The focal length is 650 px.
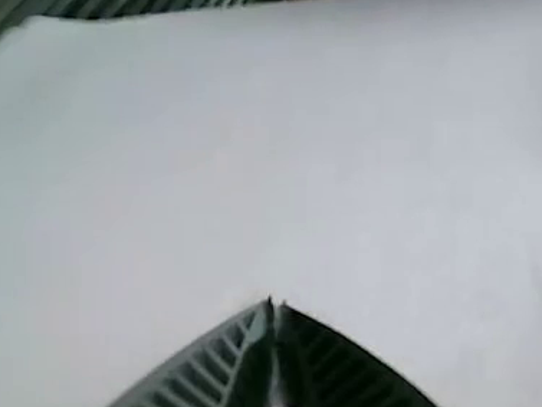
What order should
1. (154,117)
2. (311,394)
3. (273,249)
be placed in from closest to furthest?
(311,394) < (273,249) < (154,117)

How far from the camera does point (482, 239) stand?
0.283 meters

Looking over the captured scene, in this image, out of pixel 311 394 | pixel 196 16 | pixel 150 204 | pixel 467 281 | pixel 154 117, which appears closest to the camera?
pixel 311 394

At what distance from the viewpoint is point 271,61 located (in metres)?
0.442

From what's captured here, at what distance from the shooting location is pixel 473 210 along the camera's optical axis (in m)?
0.296

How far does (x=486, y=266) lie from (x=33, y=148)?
12.19 inches

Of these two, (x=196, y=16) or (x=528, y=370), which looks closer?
(x=528, y=370)

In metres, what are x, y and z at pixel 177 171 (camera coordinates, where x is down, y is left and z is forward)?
(-0.018, 0.054, 0.382)

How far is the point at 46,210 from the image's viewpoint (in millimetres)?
391

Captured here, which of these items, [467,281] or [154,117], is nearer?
[467,281]

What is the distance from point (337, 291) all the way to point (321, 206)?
5.5cm

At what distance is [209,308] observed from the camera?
303 millimetres

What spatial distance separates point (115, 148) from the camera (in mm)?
418

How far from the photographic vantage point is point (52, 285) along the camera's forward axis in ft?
1.130

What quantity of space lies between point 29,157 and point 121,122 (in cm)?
6.4

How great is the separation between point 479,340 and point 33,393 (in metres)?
0.196

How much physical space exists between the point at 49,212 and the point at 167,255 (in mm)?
96

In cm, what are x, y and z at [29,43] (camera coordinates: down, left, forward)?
(-13.5, 20.3, 56.3)

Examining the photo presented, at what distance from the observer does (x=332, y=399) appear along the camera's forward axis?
0.105 m

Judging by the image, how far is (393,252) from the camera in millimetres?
293

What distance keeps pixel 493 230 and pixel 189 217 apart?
158 millimetres

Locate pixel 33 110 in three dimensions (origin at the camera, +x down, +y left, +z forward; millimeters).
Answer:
(-67, 170, 480)
